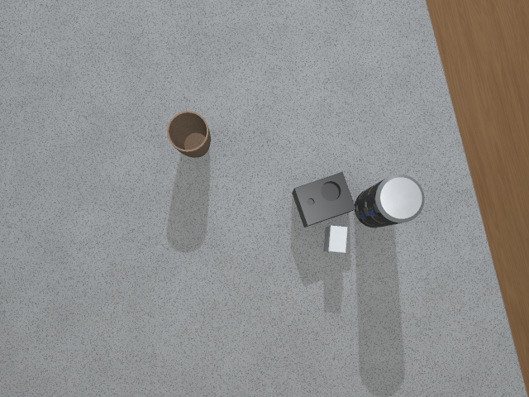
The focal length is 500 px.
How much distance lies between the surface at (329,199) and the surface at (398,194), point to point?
118 mm
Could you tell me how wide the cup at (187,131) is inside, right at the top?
46 mm
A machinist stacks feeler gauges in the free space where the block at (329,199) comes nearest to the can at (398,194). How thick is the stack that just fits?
7 mm
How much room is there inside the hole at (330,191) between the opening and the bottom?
17 mm
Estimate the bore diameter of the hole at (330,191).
25 mm
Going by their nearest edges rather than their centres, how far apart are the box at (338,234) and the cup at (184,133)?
182 mm
